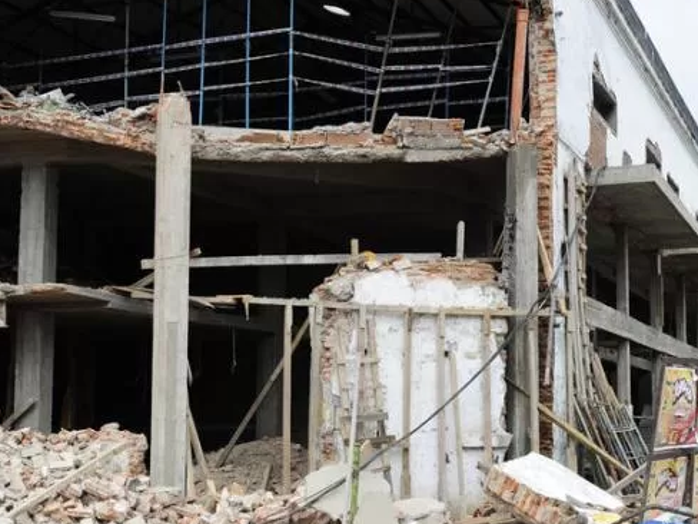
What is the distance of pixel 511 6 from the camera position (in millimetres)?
17044

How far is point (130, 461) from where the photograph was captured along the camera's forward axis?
14.3 m

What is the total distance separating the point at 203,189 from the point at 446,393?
19.3ft

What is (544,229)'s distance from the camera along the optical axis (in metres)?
16.2

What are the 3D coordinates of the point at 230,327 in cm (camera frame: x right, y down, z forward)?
(-193, 106, 1964)

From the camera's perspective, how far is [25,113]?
1566cm

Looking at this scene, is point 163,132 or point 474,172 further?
point 474,172

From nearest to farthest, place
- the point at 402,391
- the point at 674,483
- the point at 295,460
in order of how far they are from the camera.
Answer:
the point at 674,483
the point at 402,391
the point at 295,460

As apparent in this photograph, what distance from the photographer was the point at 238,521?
41.3ft

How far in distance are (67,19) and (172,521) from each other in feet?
40.7

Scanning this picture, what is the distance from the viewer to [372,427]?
14751 millimetres

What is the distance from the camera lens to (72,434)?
14904mm

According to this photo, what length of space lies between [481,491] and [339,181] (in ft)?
17.3

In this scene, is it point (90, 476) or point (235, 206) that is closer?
point (90, 476)

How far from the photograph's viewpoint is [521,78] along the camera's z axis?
16371mm

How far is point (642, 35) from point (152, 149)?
12012 millimetres

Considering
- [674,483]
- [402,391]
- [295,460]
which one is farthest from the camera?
[295,460]

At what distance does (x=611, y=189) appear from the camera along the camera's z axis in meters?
18.4

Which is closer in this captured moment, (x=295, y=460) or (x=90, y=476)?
(x=90, y=476)

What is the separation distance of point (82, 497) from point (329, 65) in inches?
513

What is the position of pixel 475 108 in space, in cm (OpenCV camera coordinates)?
(230, -280, 2205)

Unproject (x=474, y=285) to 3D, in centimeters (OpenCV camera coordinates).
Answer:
(159, 30, 1532)

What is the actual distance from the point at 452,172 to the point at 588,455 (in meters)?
4.69
